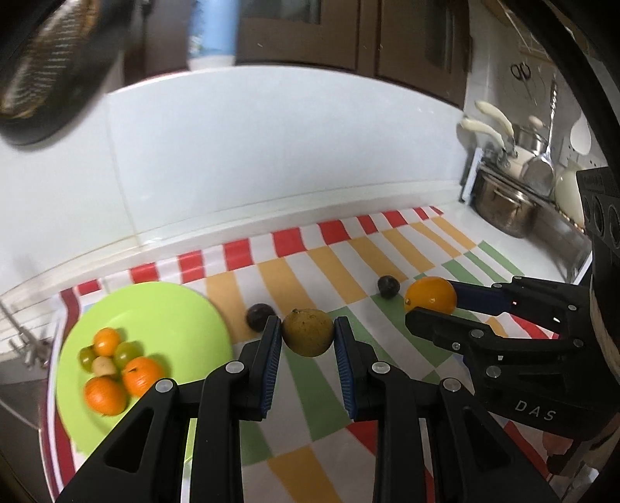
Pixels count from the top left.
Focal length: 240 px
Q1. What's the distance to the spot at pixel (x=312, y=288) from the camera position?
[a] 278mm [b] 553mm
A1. [a] 278mm

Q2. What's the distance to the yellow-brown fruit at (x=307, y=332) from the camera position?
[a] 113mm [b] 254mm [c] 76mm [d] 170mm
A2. [a] 113mm

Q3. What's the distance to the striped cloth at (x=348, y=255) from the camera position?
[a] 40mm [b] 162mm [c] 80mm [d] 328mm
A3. [d] 328mm

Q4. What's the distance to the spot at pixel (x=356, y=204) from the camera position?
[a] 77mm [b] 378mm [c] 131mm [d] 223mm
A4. [b] 378mm

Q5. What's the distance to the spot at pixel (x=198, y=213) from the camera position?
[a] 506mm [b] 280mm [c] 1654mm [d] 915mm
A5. [b] 280mm

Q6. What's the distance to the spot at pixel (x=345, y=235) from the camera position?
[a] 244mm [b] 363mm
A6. [b] 363mm

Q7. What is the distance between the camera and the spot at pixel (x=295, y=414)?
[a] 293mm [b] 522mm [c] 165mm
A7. [c] 165mm

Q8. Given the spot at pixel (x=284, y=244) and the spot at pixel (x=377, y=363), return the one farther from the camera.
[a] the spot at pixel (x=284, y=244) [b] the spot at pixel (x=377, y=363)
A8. [a] the spot at pixel (x=284, y=244)

